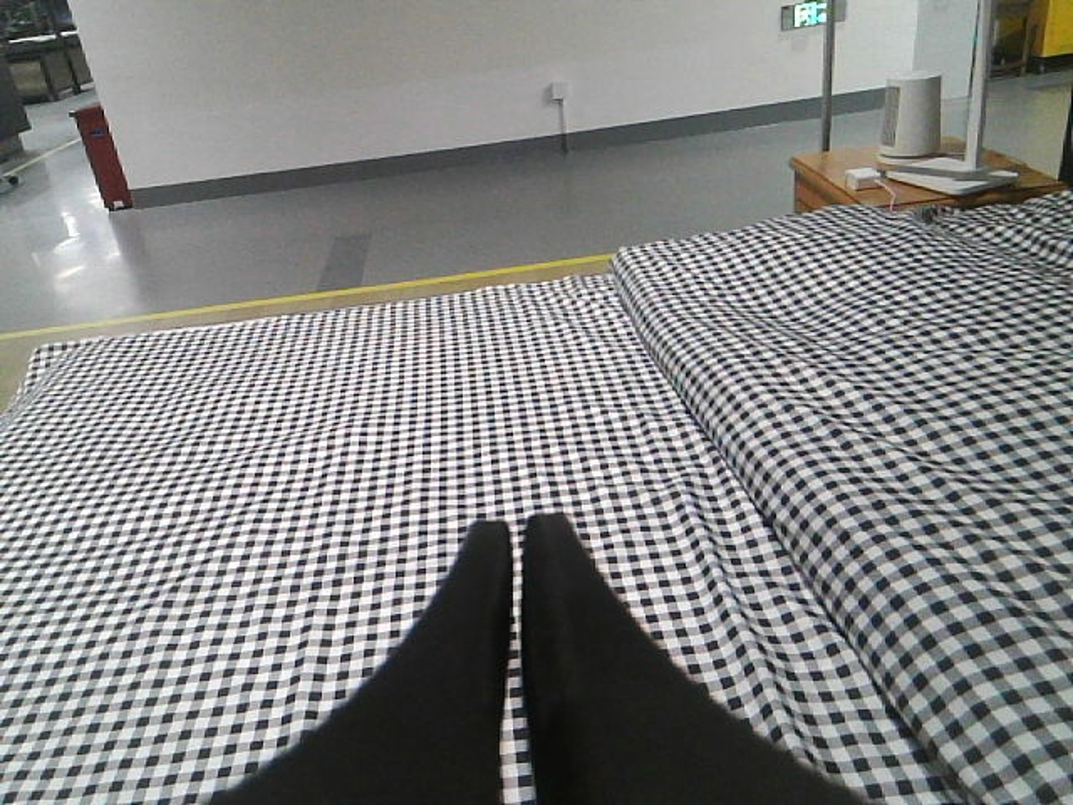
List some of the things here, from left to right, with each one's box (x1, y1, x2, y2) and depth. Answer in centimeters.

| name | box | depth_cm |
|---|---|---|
| wooden side table | [790, 141, 1066, 213] | 190.4 |
| white power adapter | [845, 168, 880, 191] | 174.9 |
| white cylindrical device | [879, 72, 942, 159] | 184.1 |
| metal pole | [964, 0, 994, 168] | 161.4 |

